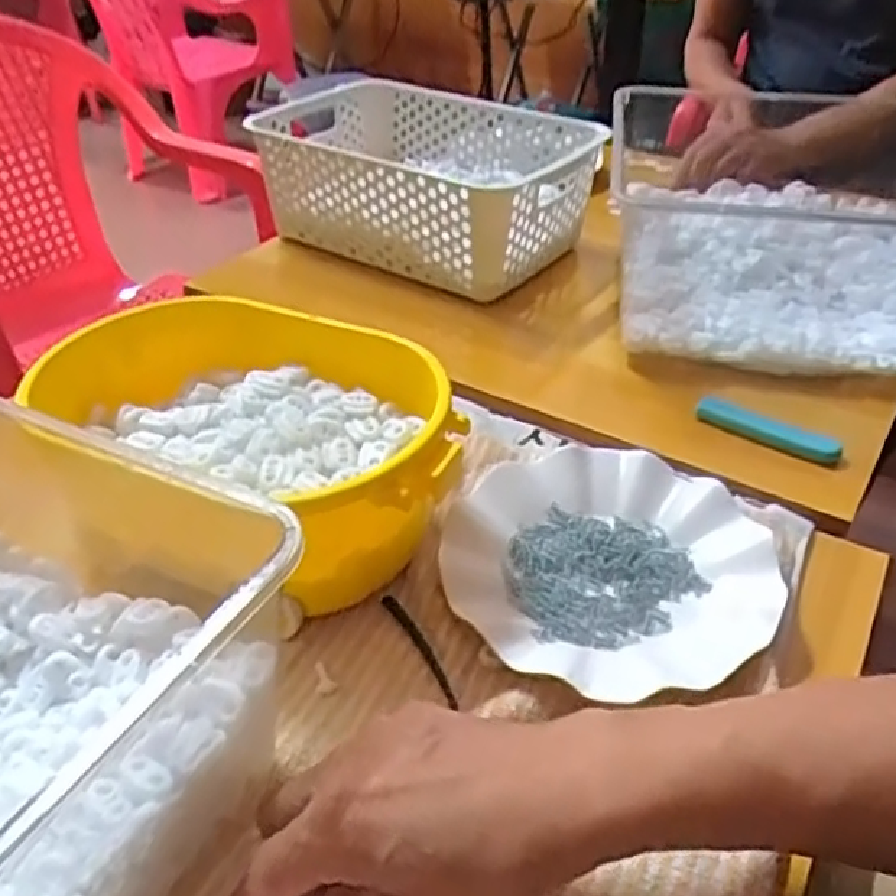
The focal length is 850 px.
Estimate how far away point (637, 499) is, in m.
0.468
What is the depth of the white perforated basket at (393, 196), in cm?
83.4
